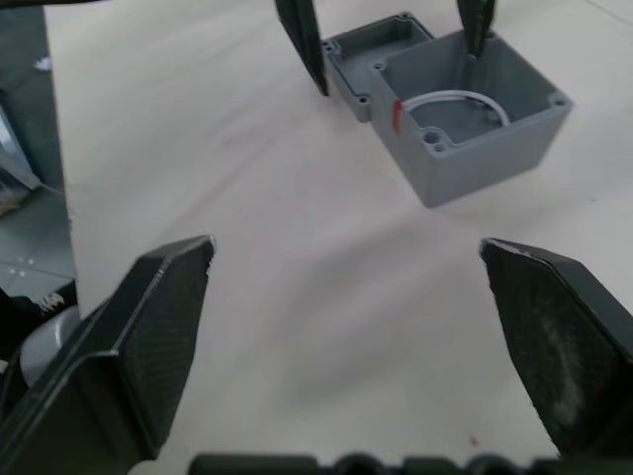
Q: what is distance between the spot at x=62, y=143 and the spot at x=397, y=208
(in mm) Digits only.
A: 254
Q: Need to know the nearer one: the spot at x=397, y=208 or the spot at x=151, y=433.
A: spot at x=151, y=433
Q: How long would a straight line from the spot at x=151, y=433 to the spot at x=467, y=119 be? (in mm) Digits only.
A: 222
Q: Not the pixel distance, the real one: how far is the spot at x=430, y=176 from the spot at x=435, y=135? (in mm) Digits only.
A: 19
